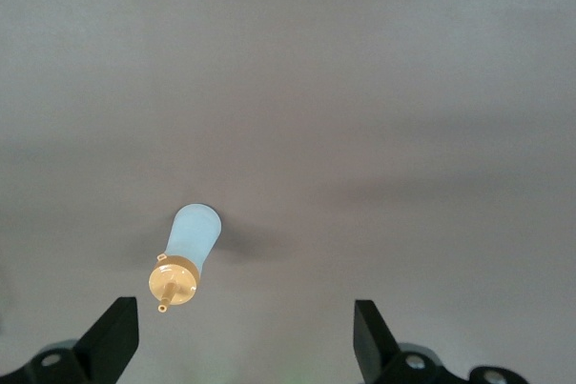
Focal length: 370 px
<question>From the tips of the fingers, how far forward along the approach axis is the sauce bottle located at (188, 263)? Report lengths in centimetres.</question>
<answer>Moving straight along its axis, the tool tip reaches the level of the sauce bottle located at (188, 263) after 24.6 cm.</answer>
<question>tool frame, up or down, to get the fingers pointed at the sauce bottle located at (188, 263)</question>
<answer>In the gripper's frame, the vertical direction toward the sauce bottle located at (188, 263) is down.</answer>
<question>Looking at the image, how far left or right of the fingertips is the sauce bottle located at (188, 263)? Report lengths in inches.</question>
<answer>Centering the tool tip on the sauce bottle located at (188, 263) calls for a sideways translation of 3.3 in left.</answer>
